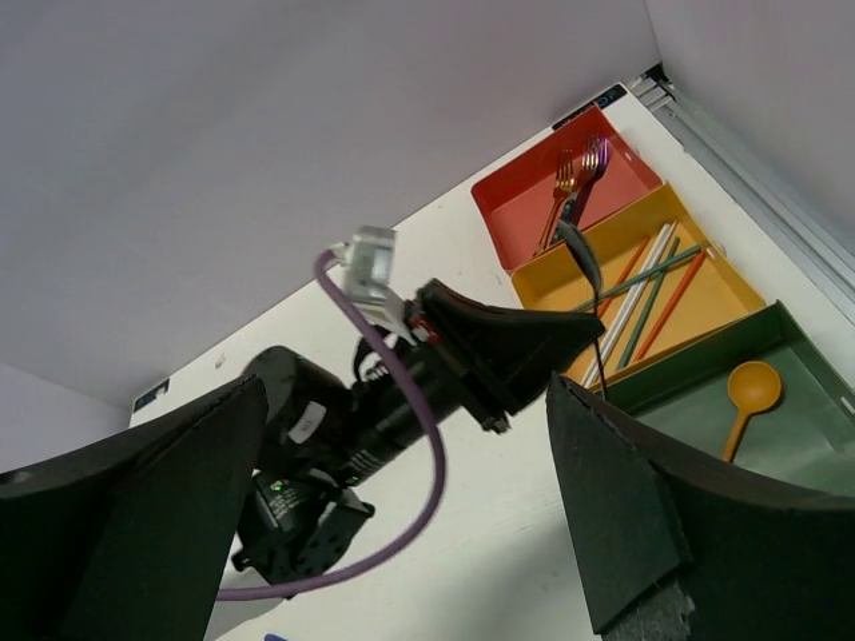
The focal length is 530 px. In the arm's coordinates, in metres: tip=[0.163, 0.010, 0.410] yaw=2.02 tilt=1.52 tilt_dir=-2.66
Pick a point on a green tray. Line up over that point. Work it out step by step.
Green tray: pixel (799, 444)
Where the gripper would land: (690, 588)
Gap right in the image ≈ 0.113 m
Gap up in the image ≈ 0.100 m
Image right, in the arm's axes = (cos(yaw), sin(yaw)) = (cos(2.02), sin(2.02)) = (-0.434, 0.901)
Image up, in the arm's axes = (-sin(yaw), cos(yaw)) = (-0.901, -0.434)
Move = gap right * image right + gap up * image up = 0.113 * (-0.434, 0.901) + 0.100 * (-0.901, -0.434) = (-0.139, 0.058) m
Goal = tip + move = (0.163, 0.010) + (-0.139, 0.058) = (0.024, 0.068) m
Distance to move = sqrt((-0.139)^2 + 0.058^2) = 0.151 m
Lined up already (within 0.02 m)? 0.151 >= 0.02, so no
